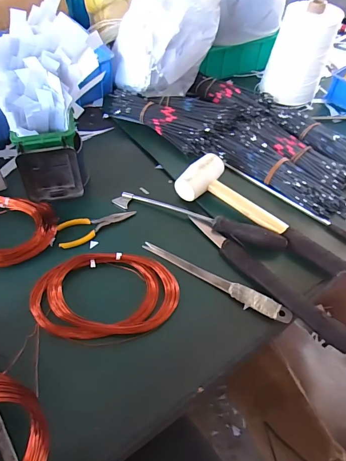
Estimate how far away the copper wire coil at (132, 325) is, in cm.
42.8
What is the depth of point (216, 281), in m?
0.436
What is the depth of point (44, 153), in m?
0.453
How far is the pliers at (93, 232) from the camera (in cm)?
49.9
